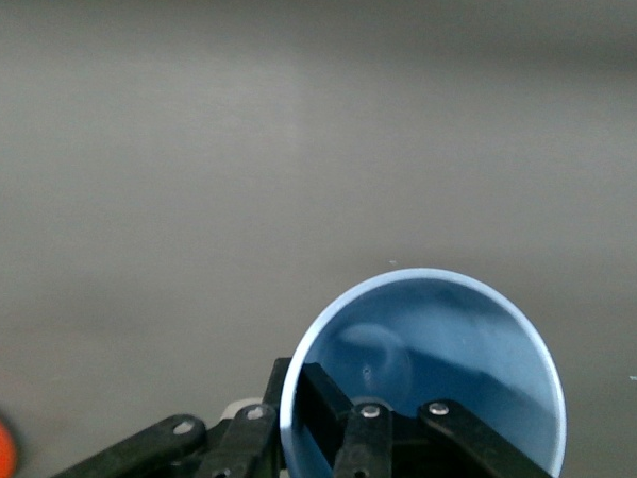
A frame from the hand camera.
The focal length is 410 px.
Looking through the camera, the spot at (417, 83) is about 0.543 m away.
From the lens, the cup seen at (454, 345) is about 0.182 m away.
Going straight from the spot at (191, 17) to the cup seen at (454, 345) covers 0.540 m.
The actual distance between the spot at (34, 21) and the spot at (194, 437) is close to 0.647 m.
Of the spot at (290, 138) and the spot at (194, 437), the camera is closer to the spot at (194, 437).
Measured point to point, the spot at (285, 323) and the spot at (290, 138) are 0.267 m apart.
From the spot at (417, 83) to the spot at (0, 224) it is 0.619 m.
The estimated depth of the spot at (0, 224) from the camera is 0.600 m.
